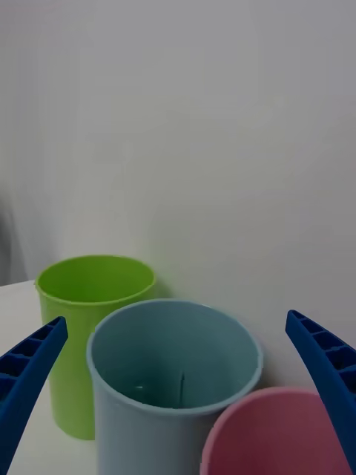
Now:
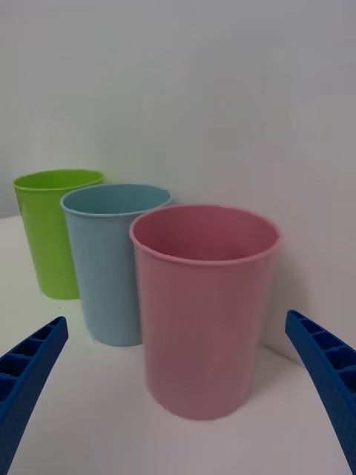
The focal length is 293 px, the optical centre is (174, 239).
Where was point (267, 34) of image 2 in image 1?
out of view
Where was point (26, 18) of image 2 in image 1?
[91, 81]
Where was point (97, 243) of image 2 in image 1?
[135, 440]
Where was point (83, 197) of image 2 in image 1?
[124, 320]
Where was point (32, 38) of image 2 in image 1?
[94, 101]
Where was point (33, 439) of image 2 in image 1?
out of view
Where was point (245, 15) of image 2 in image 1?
out of view
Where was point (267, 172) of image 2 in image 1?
out of view
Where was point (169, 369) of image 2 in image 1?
out of view
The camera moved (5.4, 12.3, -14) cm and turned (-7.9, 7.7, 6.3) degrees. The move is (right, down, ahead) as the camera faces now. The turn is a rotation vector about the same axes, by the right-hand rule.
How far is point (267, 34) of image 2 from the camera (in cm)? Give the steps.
In image 1: out of view, so can't triangulate
Depth by eye ≈ 31.9 cm
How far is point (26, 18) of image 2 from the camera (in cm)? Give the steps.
In image 1: (91, 81)
Lens distortion: too large to triangulate
Depth by eye ≈ 60.7 cm
